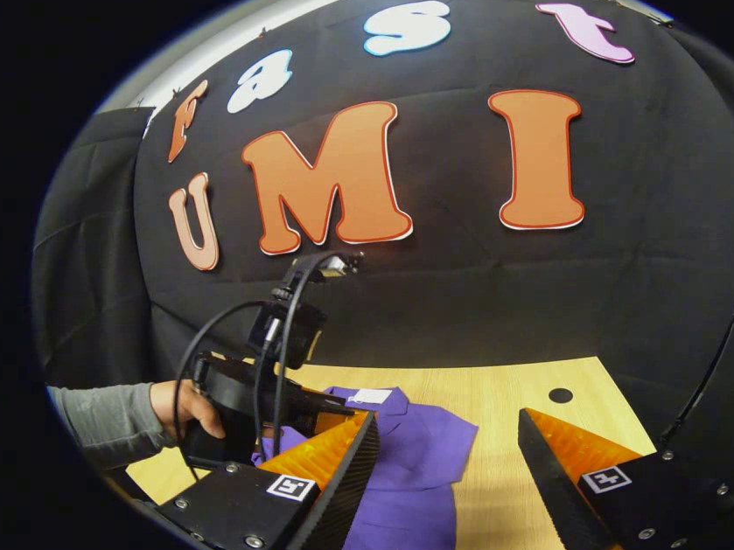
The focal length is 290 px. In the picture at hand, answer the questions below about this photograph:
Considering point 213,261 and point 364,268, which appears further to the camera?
point 213,261

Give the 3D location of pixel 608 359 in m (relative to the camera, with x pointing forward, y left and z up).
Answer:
(0.472, -0.582, -0.234)

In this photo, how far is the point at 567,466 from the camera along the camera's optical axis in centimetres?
6.0

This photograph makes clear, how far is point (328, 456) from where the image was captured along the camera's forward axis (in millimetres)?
98

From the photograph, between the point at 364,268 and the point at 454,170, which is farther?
the point at 364,268

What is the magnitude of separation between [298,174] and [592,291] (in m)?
0.637

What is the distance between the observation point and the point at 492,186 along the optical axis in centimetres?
40.8

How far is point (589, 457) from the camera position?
0.060 m

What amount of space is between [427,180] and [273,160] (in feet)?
1.008

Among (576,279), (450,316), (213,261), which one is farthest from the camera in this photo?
(213,261)

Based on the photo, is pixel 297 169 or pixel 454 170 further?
pixel 297 169

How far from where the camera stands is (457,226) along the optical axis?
45.9cm

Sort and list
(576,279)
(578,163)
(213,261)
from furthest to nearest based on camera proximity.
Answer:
(213,261) > (576,279) > (578,163)

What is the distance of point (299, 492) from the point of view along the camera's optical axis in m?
0.063

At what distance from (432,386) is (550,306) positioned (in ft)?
1.092

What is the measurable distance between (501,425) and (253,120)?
85.9cm

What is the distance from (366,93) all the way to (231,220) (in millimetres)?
422

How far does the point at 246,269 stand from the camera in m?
0.657

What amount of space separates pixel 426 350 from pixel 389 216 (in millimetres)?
359

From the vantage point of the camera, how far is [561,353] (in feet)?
1.721

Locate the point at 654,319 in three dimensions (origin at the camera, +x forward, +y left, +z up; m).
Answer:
(0.372, -0.632, -0.101)

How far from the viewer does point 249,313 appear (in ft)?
2.411

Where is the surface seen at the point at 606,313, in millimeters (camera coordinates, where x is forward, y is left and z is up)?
(436, -506, -86)
